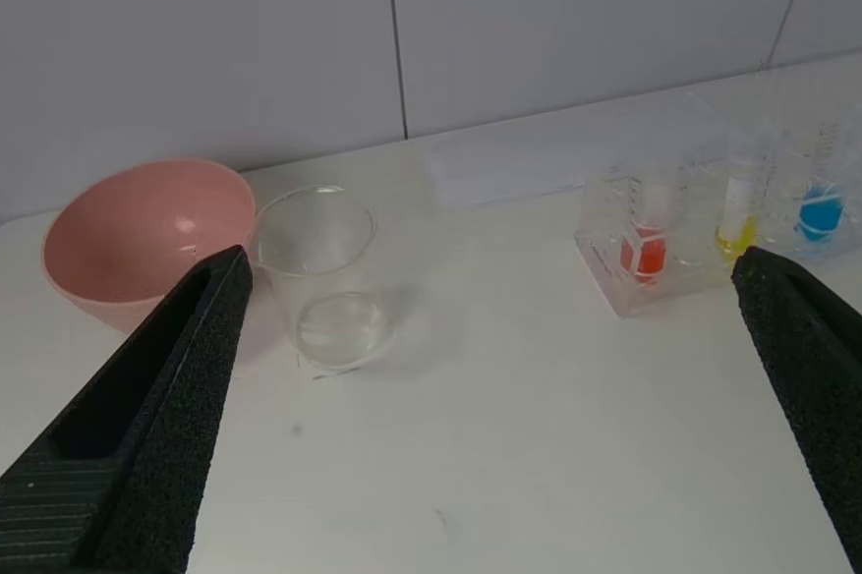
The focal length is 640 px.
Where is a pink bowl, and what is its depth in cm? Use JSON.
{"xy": [165, 213], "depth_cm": 51.4}
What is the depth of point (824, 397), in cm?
9.3
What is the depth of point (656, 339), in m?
0.459
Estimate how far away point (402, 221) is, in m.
0.548
